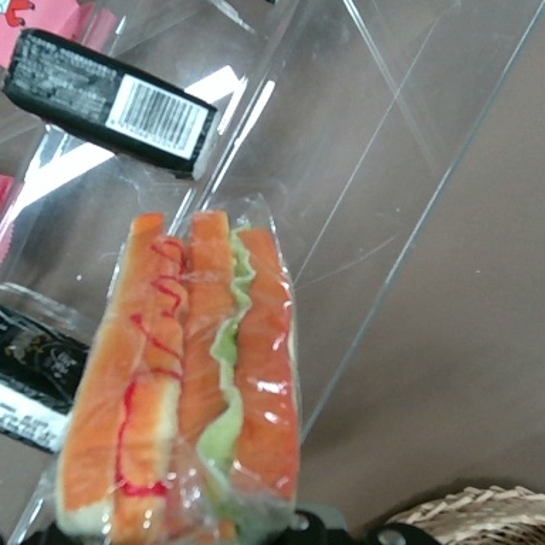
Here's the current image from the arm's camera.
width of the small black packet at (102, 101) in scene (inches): 1.2
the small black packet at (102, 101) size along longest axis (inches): 2.9
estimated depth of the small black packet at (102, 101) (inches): 7.7
